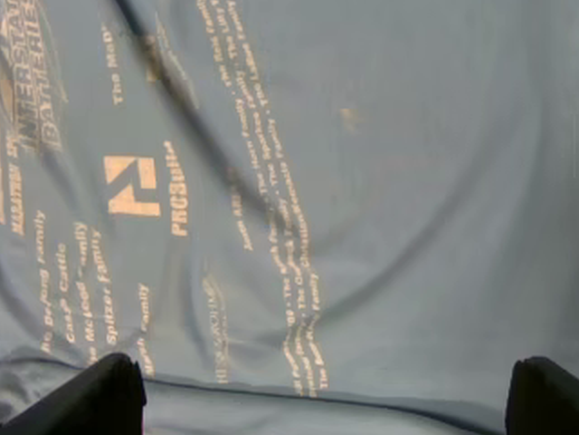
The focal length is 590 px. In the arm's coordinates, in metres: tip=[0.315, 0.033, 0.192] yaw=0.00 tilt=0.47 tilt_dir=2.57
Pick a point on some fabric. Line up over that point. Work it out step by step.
Fabric: pixel (266, 145)
Going straight down, the gripper lands at: (495, 176)
Gap right in the picture ≈ -0.124 m
Gap up in the picture ≈ 0.007 m
Picture right, in the arm's axes = (cos(yaw), sin(yaw)) = (cos(0.00), sin(0.00)) = (1.000, 0.000)
Picture up, in the arm's axes = (-sin(yaw), cos(yaw)) = (0.000, 1.000)
Move = gap right · picture right + gap up · picture up = -0.124 · (1.000, 0.000) + 0.007 · (0.000, 1.000) = (-0.124, 0.007) m
Target = tip + move = (0.315, 0.033) + (-0.124, 0.007) = (0.191, 0.040) m
Length of the move = √((-0.124)² + 0.007²) = 0.124 m
Lined up to begin with (within 0.02 m)? 0.124 ≥ 0.02, so no
